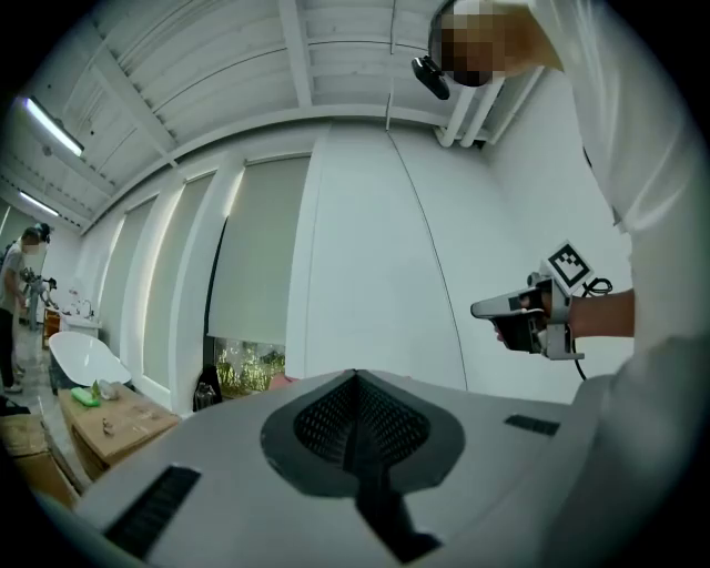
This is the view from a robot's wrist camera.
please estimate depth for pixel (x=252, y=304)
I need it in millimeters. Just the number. 998
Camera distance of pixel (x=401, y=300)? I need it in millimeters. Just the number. 784
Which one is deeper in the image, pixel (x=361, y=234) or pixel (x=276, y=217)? pixel (x=276, y=217)
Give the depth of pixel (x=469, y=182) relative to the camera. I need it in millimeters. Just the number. 963
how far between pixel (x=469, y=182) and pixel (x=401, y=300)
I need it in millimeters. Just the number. 1055
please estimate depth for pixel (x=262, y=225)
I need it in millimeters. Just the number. 1112
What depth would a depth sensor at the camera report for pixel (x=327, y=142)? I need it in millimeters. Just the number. 1054
